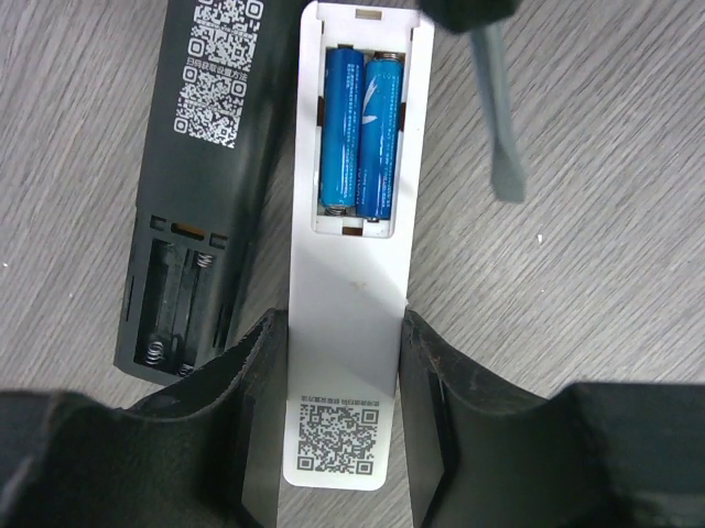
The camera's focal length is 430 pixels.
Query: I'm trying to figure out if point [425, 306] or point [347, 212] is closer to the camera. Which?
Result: point [347, 212]
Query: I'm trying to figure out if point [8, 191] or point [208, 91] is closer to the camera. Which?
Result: point [208, 91]
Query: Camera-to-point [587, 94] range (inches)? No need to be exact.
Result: about 5 inches
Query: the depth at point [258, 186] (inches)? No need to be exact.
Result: about 5 inches
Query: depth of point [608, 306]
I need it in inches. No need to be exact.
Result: about 6 inches
